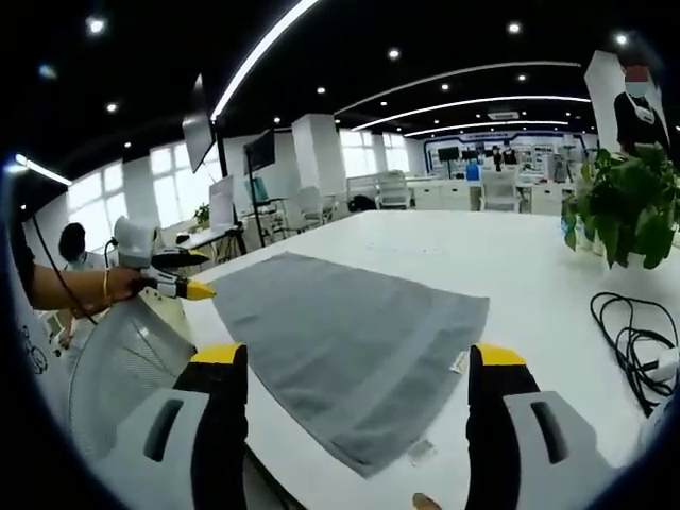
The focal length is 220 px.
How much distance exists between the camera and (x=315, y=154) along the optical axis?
4404 mm

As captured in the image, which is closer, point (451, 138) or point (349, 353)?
point (349, 353)

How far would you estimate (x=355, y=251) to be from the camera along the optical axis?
2.409 feet

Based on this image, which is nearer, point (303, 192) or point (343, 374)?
point (343, 374)

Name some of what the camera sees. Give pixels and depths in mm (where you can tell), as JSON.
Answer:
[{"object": "black cable", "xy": [629, 335]}, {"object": "small tag", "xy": [460, 362], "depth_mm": 234}, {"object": "potted plant", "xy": [627, 213]}]

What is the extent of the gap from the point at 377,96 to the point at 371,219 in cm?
402.4

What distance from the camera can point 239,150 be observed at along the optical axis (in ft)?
14.369

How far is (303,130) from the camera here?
14.420 ft

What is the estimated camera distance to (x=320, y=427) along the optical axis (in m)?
0.181

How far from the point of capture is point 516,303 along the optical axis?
30.6cm

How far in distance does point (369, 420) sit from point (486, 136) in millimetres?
7017

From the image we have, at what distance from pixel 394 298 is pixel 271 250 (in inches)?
26.43

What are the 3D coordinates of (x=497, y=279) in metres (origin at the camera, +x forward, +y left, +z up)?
(0.394, -0.307, -0.067)

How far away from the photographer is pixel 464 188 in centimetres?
255.1

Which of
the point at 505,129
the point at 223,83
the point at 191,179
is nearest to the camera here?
the point at 223,83

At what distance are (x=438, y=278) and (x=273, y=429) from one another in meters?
0.418

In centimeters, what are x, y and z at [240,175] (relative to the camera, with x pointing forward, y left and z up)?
(445.1, 250.3, 163.1)

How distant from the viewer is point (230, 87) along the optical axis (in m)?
2.183
